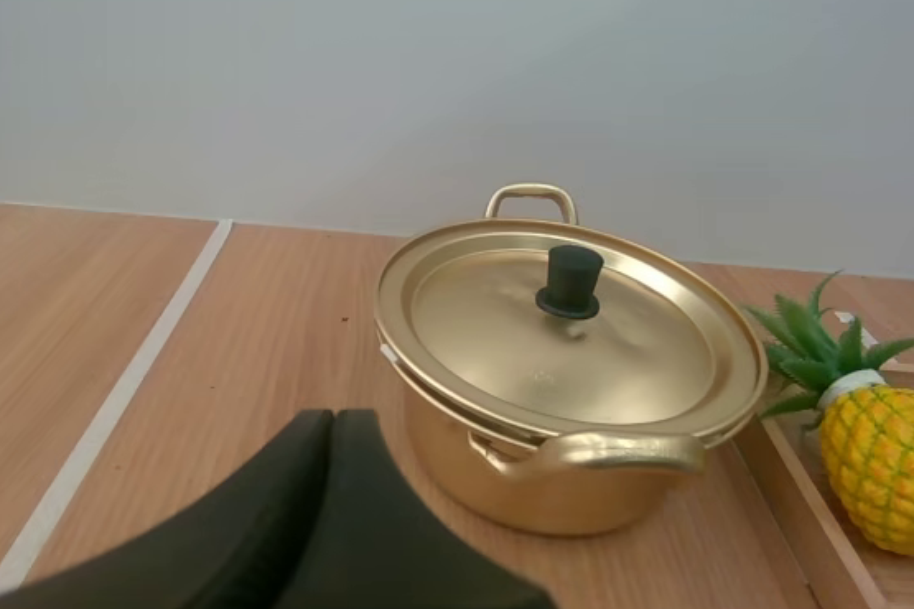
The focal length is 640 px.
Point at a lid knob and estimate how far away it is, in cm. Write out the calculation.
Location: (573, 267)
Opposite edges: (566, 316), (573, 246)
Apparent span = √((573 - 566)² + (316 - 246)²) = 70 px
Actual span ≈ 3.0 cm
Depth = focal length × actual span / apparent span = 640 × 3.0 / 70 = 27.4 cm
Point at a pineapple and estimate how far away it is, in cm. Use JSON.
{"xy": [873, 423], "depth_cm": 26.0}
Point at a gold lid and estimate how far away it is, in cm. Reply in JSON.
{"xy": [669, 361], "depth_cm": 27.0}
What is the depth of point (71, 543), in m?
0.25
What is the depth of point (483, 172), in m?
0.47
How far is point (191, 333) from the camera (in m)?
0.37
